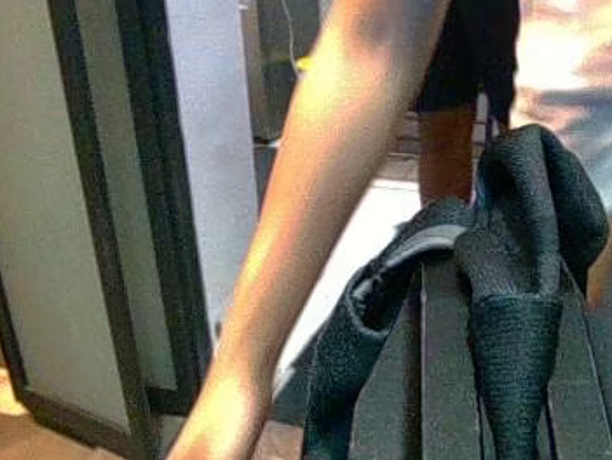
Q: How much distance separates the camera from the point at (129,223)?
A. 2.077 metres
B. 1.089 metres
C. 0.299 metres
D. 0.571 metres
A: B. 1.089 metres
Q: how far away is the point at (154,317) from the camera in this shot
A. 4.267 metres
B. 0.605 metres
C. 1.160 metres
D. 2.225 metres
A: C. 1.160 metres
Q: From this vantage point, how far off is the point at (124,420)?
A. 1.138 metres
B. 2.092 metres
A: A. 1.138 metres
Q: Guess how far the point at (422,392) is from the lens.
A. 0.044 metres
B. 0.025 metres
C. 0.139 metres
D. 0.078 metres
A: D. 0.078 metres
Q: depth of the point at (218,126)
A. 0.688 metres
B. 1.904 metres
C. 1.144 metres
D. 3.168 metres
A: C. 1.144 metres
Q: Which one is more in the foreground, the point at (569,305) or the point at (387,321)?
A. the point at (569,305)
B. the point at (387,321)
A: A. the point at (569,305)
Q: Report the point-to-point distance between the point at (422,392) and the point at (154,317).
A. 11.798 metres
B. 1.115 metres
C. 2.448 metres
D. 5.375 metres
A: B. 1.115 metres
